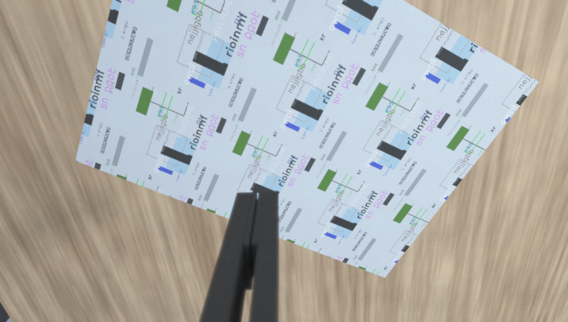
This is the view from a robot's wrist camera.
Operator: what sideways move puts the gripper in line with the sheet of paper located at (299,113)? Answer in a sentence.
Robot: It's 2.4 cm right.
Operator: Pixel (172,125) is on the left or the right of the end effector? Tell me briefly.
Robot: Left, no doubt.
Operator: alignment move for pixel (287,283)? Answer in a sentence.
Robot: The move is 1.6 cm right and 15.2 cm down.
